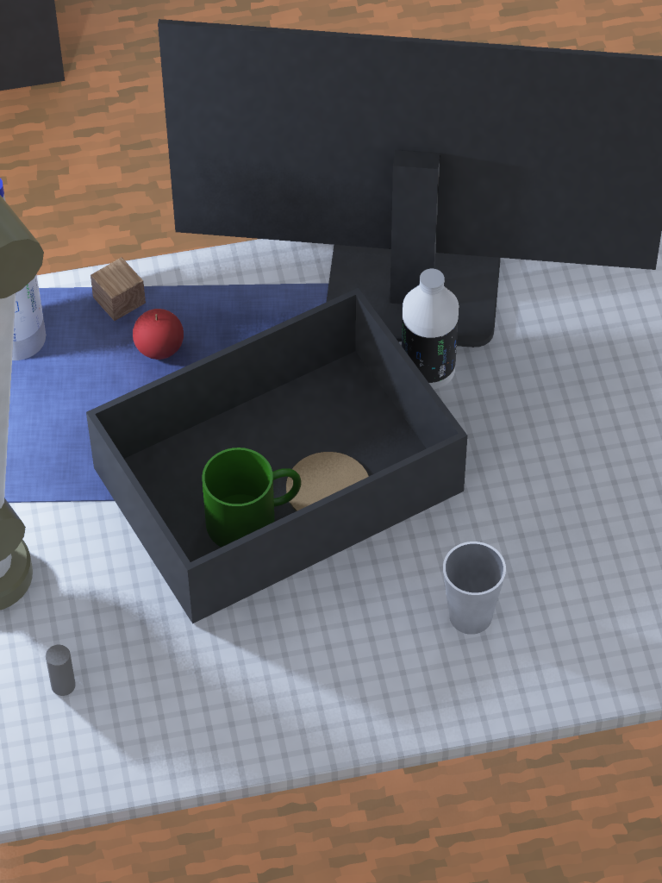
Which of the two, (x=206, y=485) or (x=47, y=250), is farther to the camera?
(x=47, y=250)

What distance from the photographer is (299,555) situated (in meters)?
3.102

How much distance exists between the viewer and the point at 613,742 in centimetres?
400.0

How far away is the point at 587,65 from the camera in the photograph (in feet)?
9.818

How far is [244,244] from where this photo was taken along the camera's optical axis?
11.239 feet

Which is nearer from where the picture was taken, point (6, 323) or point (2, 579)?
point (6, 323)

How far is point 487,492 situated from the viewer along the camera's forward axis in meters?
3.198

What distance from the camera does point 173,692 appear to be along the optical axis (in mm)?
3039

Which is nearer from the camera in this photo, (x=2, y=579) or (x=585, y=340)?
(x=2, y=579)

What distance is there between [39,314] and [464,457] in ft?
1.900

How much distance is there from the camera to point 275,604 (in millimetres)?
3107

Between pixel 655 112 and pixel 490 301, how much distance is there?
16.14 inches

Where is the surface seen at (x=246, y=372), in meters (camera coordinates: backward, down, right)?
(-3.222, -0.086, -0.106)

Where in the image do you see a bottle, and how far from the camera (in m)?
(431, 328), 3.183 m

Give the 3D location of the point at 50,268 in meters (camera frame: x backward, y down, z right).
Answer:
(-4.541, -0.303, -0.492)

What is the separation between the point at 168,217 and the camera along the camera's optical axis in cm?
460.5

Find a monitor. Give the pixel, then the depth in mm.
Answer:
[415,155], 3140 mm

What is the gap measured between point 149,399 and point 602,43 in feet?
6.442

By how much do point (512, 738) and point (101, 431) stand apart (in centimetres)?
61.1
